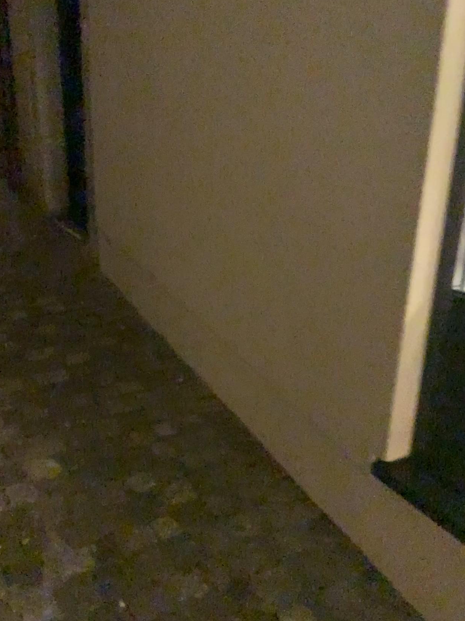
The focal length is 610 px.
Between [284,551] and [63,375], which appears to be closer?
[284,551]

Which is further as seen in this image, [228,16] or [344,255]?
[228,16]

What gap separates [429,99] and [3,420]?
1.72 metres

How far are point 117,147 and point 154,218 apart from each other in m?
0.55

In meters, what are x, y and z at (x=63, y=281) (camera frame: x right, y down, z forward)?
(-0.93, -0.16, 3.35)

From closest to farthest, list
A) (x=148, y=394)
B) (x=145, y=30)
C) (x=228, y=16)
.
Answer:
1. (x=228, y=16)
2. (x=148, y=394)
3. (x=145, y=30)

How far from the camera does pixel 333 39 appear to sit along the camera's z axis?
4.97 ft

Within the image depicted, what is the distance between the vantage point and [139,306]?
9.80 feet

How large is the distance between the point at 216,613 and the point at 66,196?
12.1 feet

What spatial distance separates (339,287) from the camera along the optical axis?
164 cm

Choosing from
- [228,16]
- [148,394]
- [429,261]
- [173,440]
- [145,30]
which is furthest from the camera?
[145,30]

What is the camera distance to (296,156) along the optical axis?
1728 mm

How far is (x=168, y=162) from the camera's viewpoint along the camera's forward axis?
249 cm

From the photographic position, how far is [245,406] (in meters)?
2.19

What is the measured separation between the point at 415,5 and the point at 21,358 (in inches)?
78.3

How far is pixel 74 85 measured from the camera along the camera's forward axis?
426 centimetres

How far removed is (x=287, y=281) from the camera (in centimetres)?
186

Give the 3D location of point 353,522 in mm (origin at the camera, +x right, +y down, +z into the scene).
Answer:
(333, 587, 1707)

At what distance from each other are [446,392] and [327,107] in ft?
2.52

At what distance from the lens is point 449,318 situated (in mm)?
1392

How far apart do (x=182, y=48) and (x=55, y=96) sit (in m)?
2.47

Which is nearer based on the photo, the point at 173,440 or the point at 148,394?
the point at 173,440

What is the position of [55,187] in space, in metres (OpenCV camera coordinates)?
(-1.39, -0.96, 4.72)
